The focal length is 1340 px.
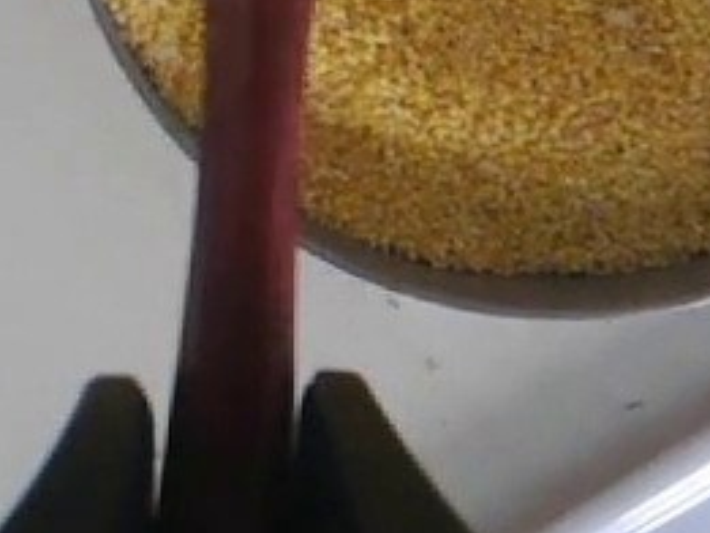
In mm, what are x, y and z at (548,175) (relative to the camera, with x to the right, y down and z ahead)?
(29, -14, 209)

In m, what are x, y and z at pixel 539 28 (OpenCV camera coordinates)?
(0.028, -0.037, 0.207)

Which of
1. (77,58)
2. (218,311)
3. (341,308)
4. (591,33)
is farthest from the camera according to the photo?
(341,308)

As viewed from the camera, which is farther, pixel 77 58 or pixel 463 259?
pixel 77 58

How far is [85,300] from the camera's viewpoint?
27.7 centimetres

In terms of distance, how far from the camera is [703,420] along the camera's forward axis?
29.8 cm

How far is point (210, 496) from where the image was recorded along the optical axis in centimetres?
10.5

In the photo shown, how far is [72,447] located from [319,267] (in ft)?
0.58

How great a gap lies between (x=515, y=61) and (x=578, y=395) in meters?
0.11

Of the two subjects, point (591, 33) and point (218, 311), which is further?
point (591, 33)

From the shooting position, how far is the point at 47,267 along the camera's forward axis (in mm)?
274

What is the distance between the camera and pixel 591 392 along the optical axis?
29.4 centimetres

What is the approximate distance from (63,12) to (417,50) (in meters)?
0.09

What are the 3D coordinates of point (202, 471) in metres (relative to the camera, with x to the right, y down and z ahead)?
(-0.012, 0.016, 0.105)

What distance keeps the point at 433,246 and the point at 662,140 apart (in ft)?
0.12

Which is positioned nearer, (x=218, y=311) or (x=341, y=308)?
(x=218, y=311)

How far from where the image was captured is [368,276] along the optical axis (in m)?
0.20

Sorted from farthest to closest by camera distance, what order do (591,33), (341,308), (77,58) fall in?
(341,308)
(77,58)
(591,33)

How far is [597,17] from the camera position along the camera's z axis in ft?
0.68

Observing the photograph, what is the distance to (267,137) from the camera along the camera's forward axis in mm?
105

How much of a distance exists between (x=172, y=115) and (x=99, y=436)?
97mm

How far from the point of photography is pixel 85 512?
0.09m
